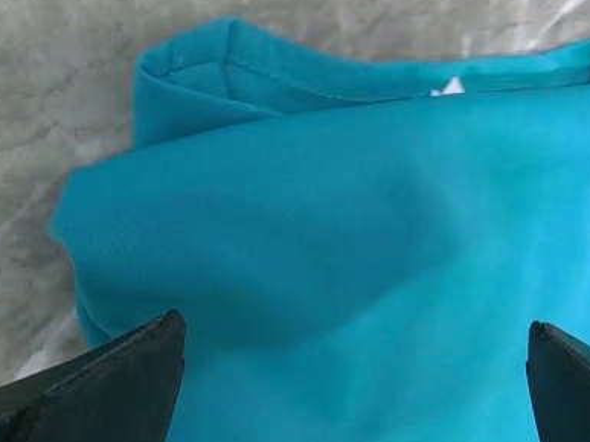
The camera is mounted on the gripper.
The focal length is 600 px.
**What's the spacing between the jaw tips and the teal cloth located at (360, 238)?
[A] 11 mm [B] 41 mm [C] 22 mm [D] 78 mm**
B

